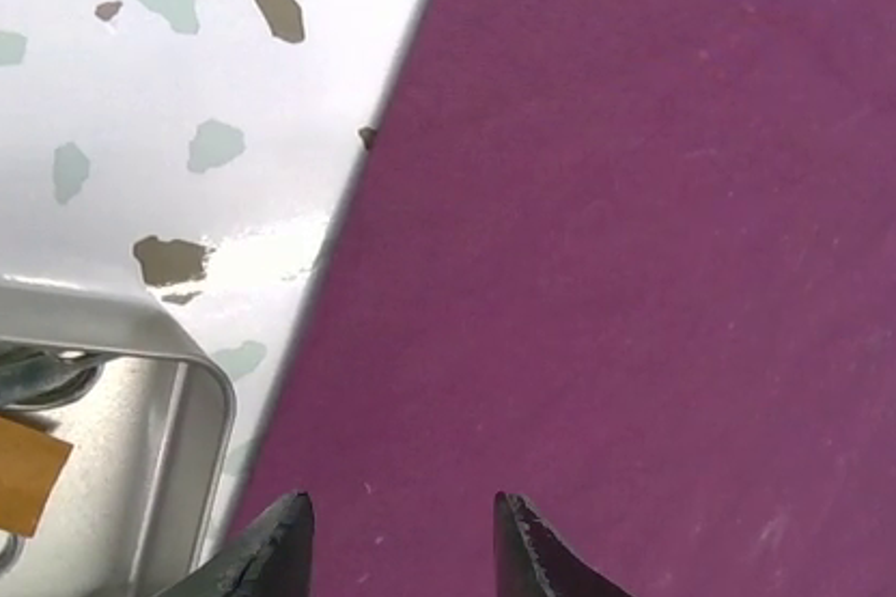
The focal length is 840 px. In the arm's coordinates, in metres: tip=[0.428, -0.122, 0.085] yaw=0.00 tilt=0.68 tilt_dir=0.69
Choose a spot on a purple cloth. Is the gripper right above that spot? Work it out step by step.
Purple cloth: pixel (703, 268)
Spot straight below the gripper: (256, 358)
Error right in the image ~ 0.156 m
Error up in the image ~ -0.004 m
Image right, in the arm's axes = (cos(yaw), sin(yaw)) = (cos(0.00), sin(0.00)) = (1.000, 0.000)
Image up, in the arm's axes = (-sin(yaw), cos(yaw)) = (0.000, 1.000)
Move = error right * image right + error up * image up = 0.156 * (1.000, 0.000) + (-0.004) * (0.000, 1.000) = (0.156, -0.004) m
New position = tip + move = (0.428, -0.122) + (0.156, -0.004) = (0.584, -0.126) m
Length of the move = sqrt(0.156**2 + (-0.004)**2) = 0.156 m
Lined up (within 0.02 m)? 0.156 >= 0.02, so no
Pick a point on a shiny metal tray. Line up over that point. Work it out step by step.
Shiny metal tray: pixel (123, 533)
Spot straight below the gripper: (256, 358)
Error right in the image ~ -0.036 m
Error up in the image ~ -0.038 m
Image right, in the arm's axes = (cos(yaw), sin(yaw)) = (cos(0.00), sin(0.00)) = (1.000, 0.000)
Image up, in the arm's axes = (-sin(yaw), cos(yaw)) = (0.000, 1.000)
Move = error right * image right + error up * image up = -0.036 * (1.000, 0.000) + (-0.038) * (0.000, 1.000) = (-0.036, -0.038) m
New position = tip + move = (0.428, -0.122) + (-0.036, -0.038) = (0.392, -0.160) m
Length of the move = sqrt((-0.036)**2 + (-0.038)**2) = 0.052 m
Lined up before moving (within 0.02 m)? 0.052 >= 0.02, so no
